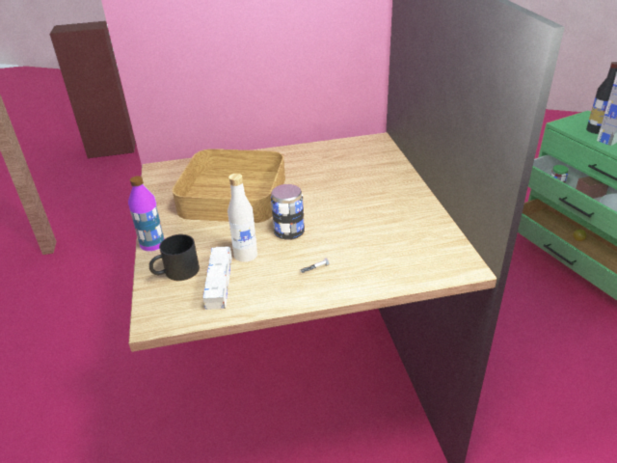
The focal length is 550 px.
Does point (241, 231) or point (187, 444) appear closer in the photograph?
point (241, 231)

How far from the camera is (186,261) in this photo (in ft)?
4.319

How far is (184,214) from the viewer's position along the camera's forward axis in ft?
5.084

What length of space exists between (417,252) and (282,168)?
0.507m

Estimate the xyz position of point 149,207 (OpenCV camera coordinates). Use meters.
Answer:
(-0.396, -0.059, 1.376)

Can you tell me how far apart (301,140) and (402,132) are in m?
0.371

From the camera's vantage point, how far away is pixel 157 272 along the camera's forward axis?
1.328 metres

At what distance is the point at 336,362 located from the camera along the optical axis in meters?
2.218

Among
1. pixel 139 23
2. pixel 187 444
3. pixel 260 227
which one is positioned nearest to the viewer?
pixel 260 227

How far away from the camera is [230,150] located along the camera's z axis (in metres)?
1.730

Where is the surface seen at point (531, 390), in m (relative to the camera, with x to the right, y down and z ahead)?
(0.840, 0.597, 2.074)

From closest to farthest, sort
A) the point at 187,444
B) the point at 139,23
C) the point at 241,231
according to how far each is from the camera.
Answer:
1. the point at 241,231
2. the point at 139,23
3. the point at 187,444

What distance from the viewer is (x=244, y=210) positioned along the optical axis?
131.1 cm

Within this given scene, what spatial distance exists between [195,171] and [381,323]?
1.109 meters

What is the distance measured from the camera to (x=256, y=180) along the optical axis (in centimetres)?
171.1

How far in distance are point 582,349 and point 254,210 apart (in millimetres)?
1542

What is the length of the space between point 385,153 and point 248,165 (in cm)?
45.5

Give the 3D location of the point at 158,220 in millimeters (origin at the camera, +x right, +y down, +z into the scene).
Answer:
(-386, -29, 1419)

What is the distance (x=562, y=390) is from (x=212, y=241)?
146.6cm

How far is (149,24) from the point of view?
164.1 centimetres

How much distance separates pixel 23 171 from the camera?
261.8 centimetres

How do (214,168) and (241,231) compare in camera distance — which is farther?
(214,168)
